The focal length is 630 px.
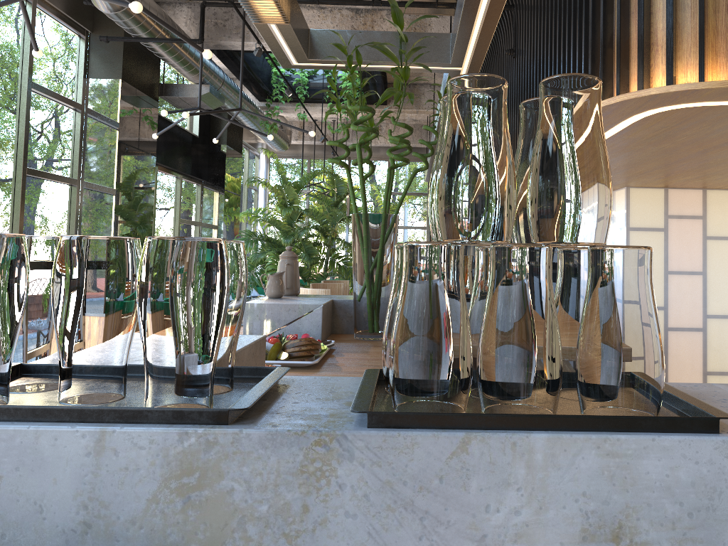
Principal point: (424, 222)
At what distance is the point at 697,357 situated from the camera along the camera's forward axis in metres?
5.21

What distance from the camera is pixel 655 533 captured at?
69 centimetres

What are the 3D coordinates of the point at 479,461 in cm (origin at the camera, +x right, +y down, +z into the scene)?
(6, 26, 69)

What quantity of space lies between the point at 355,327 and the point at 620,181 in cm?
307

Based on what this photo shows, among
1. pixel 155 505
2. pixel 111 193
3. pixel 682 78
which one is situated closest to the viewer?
pixel 155 505

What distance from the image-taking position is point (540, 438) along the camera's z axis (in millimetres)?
691

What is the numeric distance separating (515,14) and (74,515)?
15.1 ft

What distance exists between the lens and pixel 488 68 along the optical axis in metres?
6.34

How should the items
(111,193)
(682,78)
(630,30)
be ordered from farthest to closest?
(111,193) → (630,30) → (682,78)

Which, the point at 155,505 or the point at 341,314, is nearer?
the point at 155,505

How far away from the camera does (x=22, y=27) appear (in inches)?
230

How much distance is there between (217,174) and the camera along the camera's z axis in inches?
428

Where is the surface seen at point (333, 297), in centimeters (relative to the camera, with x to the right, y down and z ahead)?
(-42, 35, 292)

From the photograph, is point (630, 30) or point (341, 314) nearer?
point (630, 30)

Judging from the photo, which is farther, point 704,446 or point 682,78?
point 682,78

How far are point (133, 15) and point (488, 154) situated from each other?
6.00 metres

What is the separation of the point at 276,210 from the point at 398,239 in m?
4.28

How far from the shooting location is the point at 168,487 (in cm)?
68

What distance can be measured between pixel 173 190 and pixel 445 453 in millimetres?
9835

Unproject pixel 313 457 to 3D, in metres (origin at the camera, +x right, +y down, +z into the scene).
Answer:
(-0.12, 0.25, 0.68)

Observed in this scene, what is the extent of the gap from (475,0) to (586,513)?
1.91 metres

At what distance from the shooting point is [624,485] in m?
0.69

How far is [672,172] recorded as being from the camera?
4.39 meters
